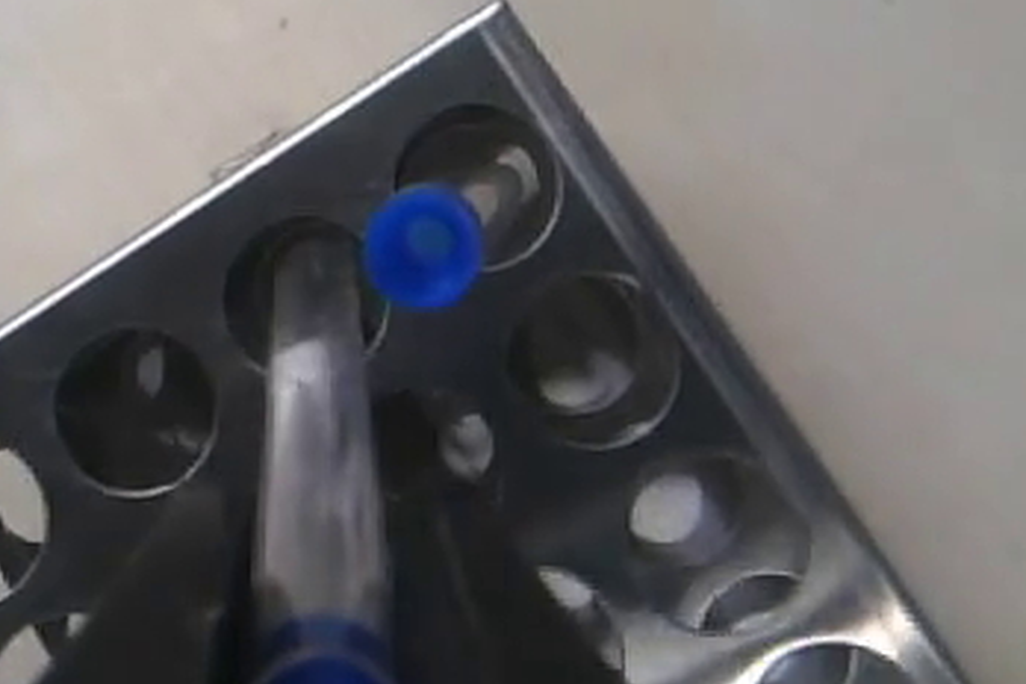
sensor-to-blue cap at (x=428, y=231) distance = 0.15 meters
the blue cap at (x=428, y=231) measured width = 0.01 meters
